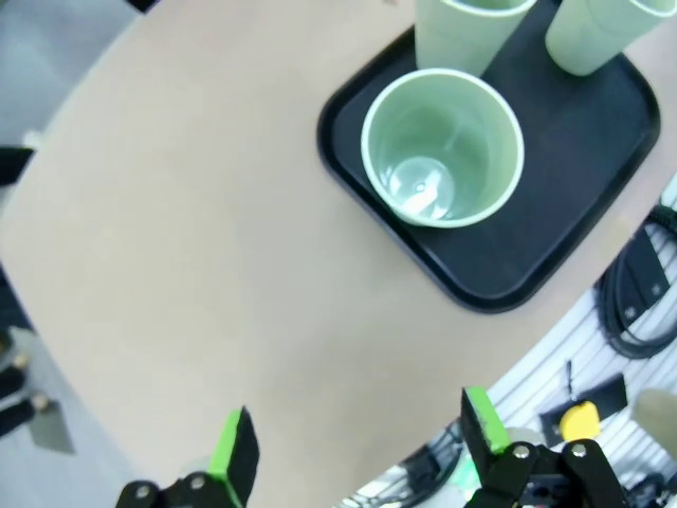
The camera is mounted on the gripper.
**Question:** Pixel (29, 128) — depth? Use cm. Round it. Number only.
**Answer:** 141

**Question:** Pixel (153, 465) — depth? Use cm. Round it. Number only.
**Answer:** 41

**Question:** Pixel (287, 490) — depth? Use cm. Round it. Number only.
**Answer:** 38

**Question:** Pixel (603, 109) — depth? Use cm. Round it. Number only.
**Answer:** 31

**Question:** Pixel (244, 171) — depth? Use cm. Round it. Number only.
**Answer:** 37

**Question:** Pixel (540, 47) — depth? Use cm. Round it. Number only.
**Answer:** 32

